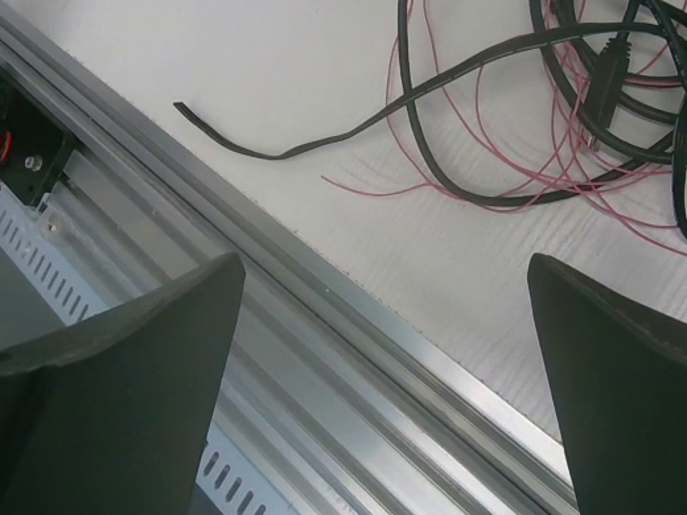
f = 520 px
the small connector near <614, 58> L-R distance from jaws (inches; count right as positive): 4.3
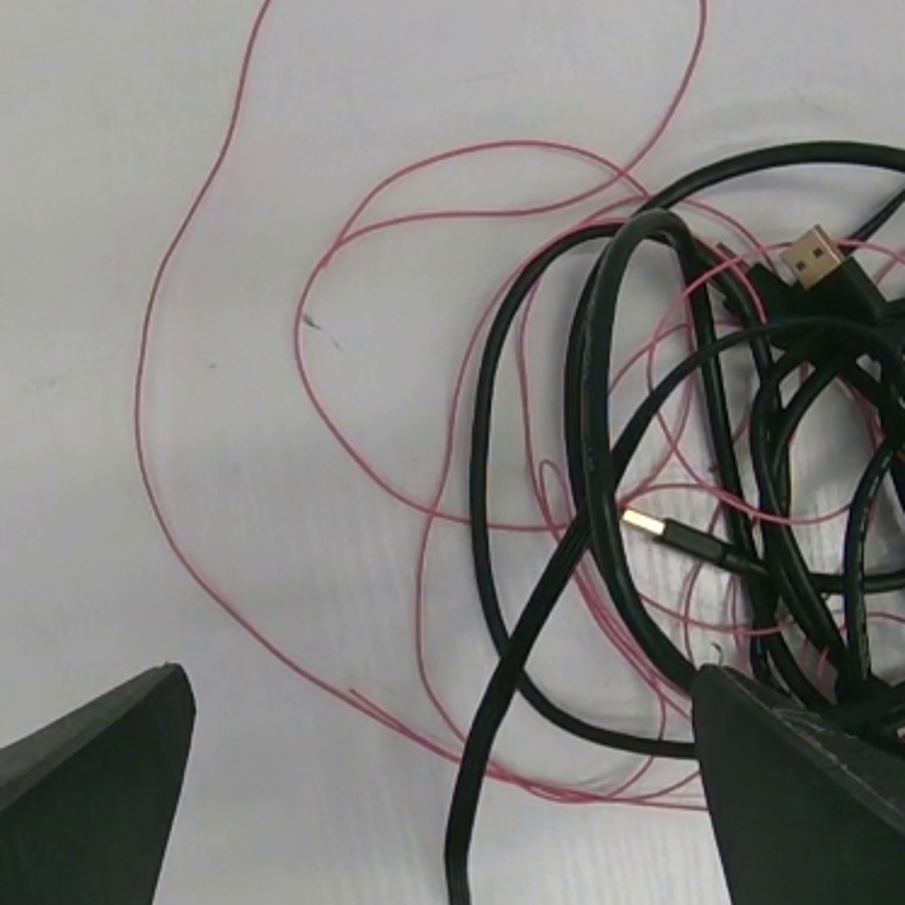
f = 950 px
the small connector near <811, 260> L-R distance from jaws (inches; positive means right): 3.9
